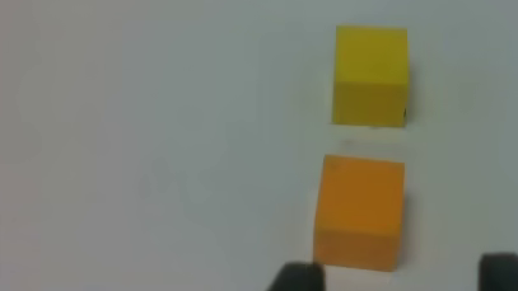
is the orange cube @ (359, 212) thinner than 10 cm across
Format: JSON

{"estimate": true}

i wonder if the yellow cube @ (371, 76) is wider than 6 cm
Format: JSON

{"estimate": false}

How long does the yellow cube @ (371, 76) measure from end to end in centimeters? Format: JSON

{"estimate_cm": 6}

